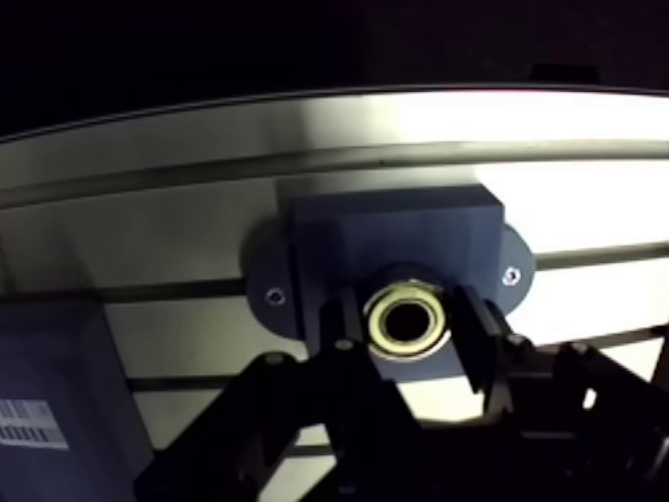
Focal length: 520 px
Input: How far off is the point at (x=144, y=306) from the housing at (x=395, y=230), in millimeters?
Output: 114
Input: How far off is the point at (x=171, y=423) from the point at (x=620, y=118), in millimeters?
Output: 255
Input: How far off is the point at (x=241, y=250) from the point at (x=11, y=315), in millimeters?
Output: 110
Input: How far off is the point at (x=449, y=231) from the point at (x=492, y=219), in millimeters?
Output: 16
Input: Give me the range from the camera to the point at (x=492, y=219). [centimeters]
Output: 17.5
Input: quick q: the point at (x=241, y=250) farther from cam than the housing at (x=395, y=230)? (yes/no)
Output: yes
